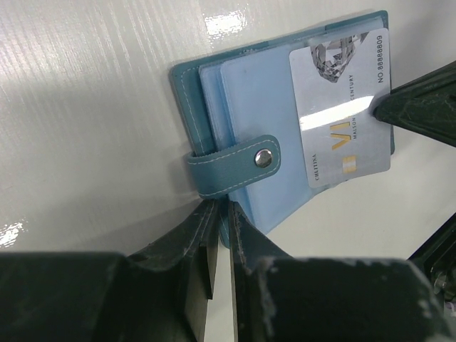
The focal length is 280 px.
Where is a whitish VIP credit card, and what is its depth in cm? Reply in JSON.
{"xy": [340, 75], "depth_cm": 16.3}
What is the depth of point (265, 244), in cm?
8.6
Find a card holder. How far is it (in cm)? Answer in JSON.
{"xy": [233, 112], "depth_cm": 13.7}
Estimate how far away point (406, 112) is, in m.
0.16
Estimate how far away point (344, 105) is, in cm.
16.9
